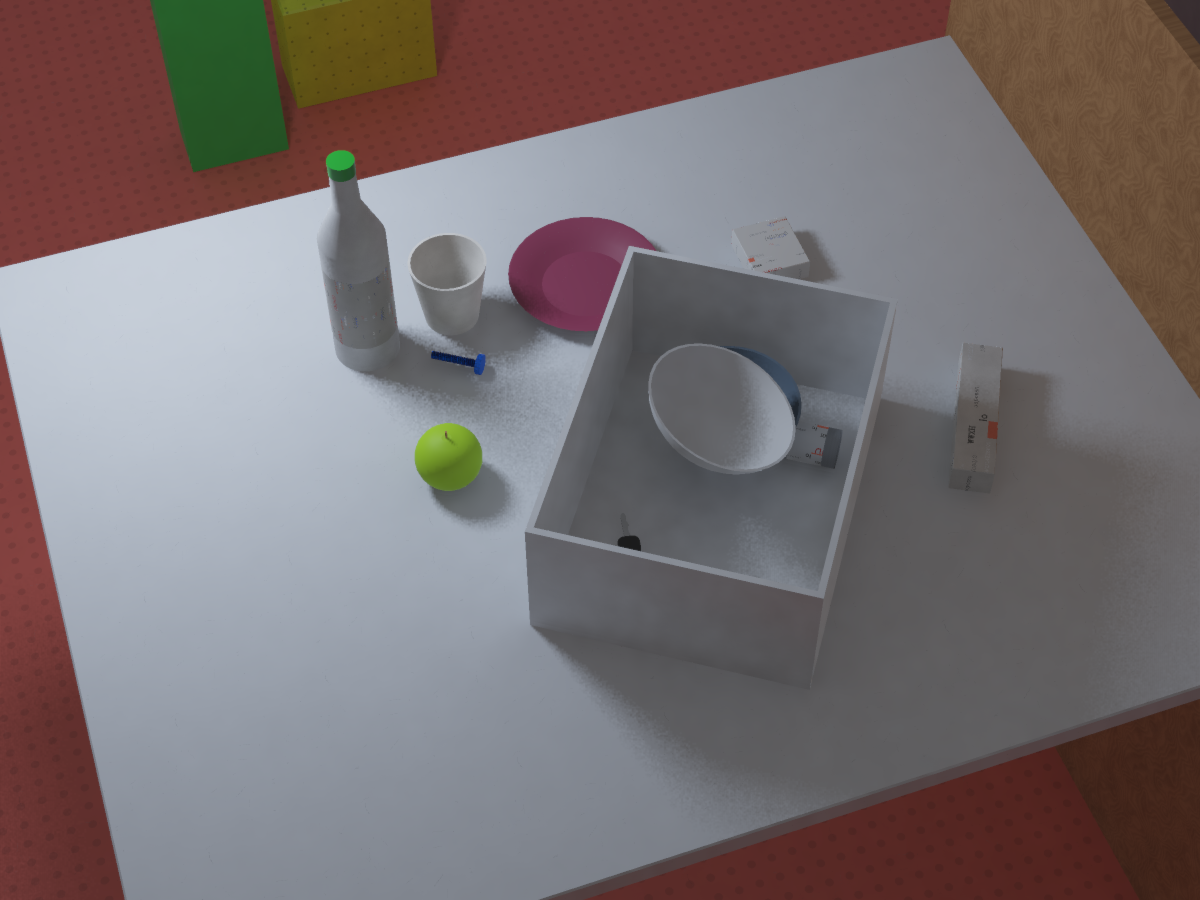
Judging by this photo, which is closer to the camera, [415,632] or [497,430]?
[415,632]

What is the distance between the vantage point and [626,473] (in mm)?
2227

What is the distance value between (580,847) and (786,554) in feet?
1.340

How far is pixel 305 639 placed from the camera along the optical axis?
2100 mm

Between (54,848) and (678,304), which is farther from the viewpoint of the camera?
(54,848)

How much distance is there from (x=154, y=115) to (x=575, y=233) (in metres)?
1.666

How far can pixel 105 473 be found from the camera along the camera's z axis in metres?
2.234

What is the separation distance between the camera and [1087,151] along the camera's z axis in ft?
7.849

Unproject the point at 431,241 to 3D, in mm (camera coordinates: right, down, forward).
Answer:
(-196, -242, 2328)

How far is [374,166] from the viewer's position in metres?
3.748

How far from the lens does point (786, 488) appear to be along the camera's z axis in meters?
2.214

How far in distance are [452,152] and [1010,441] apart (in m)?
1.772

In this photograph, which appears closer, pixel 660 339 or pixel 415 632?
pixel 415 632

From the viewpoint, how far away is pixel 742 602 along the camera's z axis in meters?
1.968

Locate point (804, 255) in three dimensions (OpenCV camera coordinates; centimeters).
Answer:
(24.4, -23.2, 239.4)

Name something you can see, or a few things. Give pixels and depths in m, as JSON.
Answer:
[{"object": "plate", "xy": [571, 270], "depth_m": 2.413}, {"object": "key", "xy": [627, 537], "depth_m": 2.170}]

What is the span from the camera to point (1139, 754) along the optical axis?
2710 mm

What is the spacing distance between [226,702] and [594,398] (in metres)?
0.502
